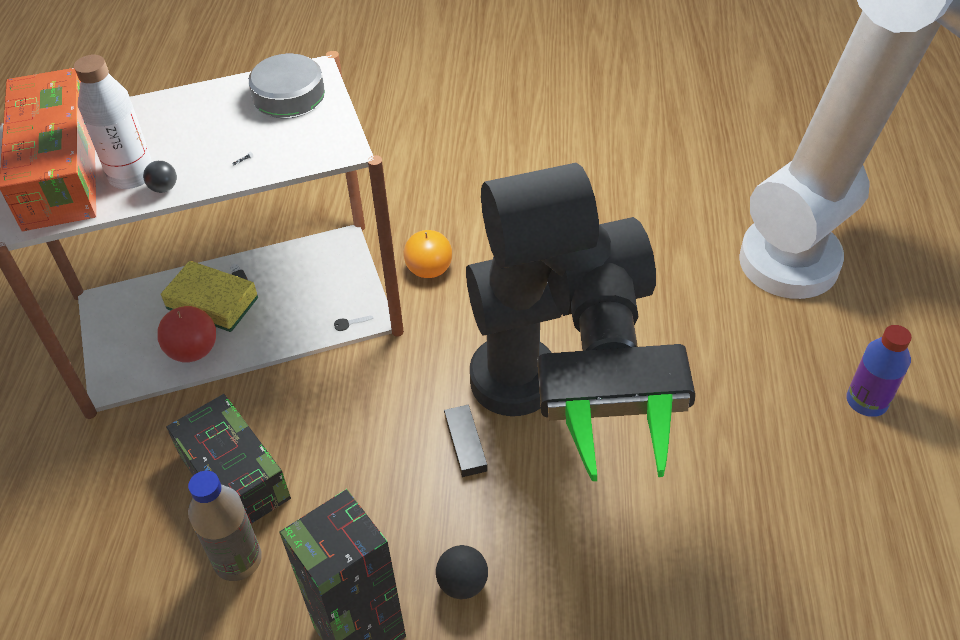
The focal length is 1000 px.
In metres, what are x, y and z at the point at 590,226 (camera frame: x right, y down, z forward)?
(0.102, -0.086, 0.916)

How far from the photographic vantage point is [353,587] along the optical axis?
0.91 metres

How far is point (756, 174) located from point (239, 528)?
3.060ft

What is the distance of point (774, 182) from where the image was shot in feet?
4.11

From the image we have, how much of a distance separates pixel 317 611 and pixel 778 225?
0.75 meters

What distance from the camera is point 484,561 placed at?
1.07 metres

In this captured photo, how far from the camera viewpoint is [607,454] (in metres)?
1.20

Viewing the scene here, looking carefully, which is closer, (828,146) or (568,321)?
(828,146)

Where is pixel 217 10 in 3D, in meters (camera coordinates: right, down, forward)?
(-0.485, -0.571, 1.840)

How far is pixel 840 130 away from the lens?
115.3cm

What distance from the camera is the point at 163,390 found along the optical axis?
1267 millimetres

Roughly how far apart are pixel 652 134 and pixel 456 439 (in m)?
0.66

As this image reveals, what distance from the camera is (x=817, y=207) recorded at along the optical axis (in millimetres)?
1234

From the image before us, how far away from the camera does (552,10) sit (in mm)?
1815

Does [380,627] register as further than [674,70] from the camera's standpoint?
No

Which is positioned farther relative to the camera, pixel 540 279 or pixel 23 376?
pixel 23 376

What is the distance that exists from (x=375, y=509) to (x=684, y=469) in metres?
0.37
